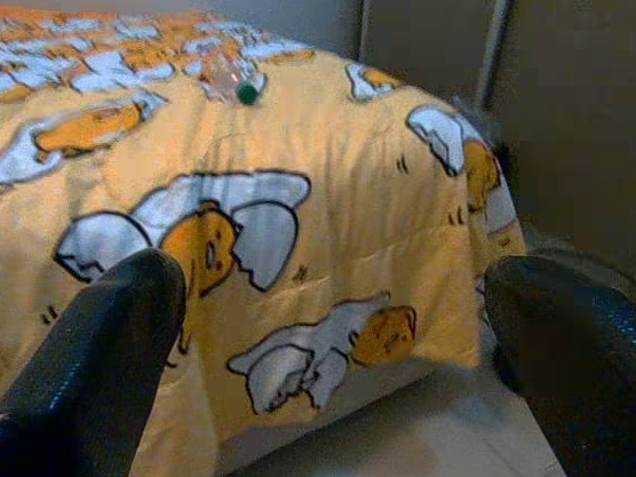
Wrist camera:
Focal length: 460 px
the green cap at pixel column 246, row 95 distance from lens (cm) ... 64.6
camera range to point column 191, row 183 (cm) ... 51.5
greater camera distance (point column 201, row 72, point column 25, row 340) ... point column 201, row 72
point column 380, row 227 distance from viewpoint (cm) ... 65.9
